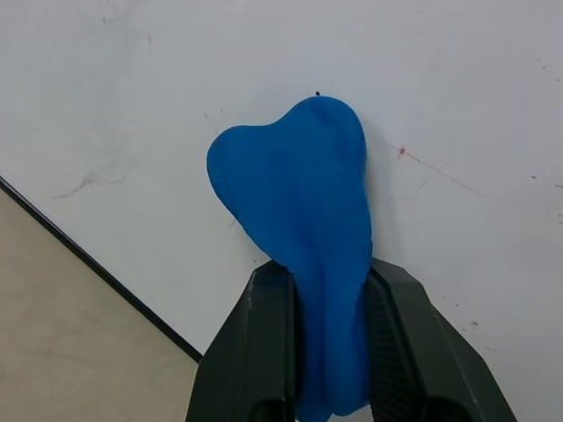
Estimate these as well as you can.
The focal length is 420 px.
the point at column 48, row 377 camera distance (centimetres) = 13.1
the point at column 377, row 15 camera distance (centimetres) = 9.6
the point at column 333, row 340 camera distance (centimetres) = 8.1
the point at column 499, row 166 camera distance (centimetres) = 9.7
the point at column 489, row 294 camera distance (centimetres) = 10.4
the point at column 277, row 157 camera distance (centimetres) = 9.3
